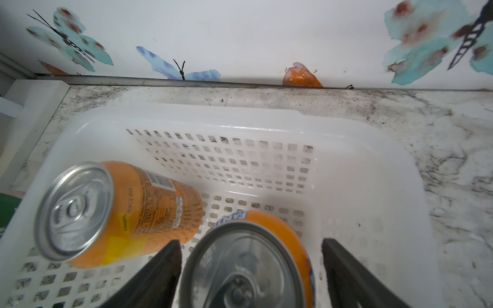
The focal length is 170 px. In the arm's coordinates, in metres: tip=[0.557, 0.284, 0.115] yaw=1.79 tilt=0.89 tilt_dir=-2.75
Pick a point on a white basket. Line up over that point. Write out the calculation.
White basket: at (213, 117)
Where the gripper would land: (248, 251)
Offset right in the picture ≈ -0.026 m
Offset up in the picture ≈ 0.081 m
Picture right, in the arm's axes = (cos(yaw), sin(yaw)) = (cos(1.79), sin(1.79)) = (-0.217, 0.976)
Picture up, in the arm's axes = (-sin(yaw), cos(yaw)) = (-0.976, -0.217)
Move = offset right × picture right + offset up × picture up = -0.026 × (-0.217, 0.976) + 0.081 × (-0.976, -0.217) = (-0.073, -0.043) m
Target = tip + move = (0.557, 0.284) + (-0.073, -0.043) = (0.484, 0.241) m
Length of the move = √((-0.073)² + (-0.043)²) = 0.085 m
Lined up to begin with (within 0.02 m)? 0.085 ≥ 0.02, so no
